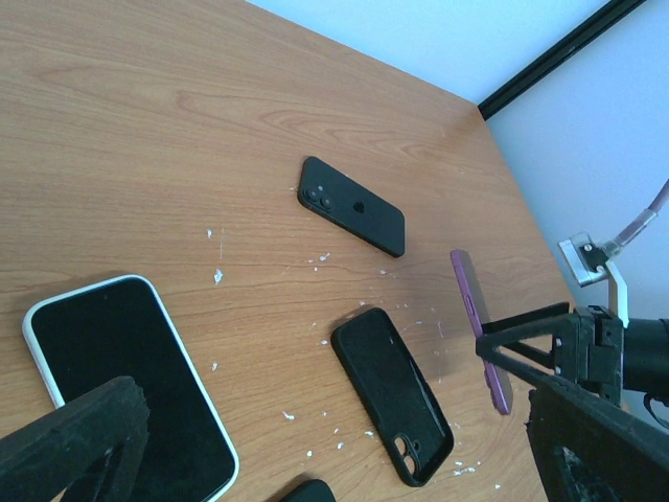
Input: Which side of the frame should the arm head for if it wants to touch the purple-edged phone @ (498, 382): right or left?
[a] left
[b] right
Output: [b]
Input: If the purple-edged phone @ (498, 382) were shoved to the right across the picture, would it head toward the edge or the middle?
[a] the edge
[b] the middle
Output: [a]
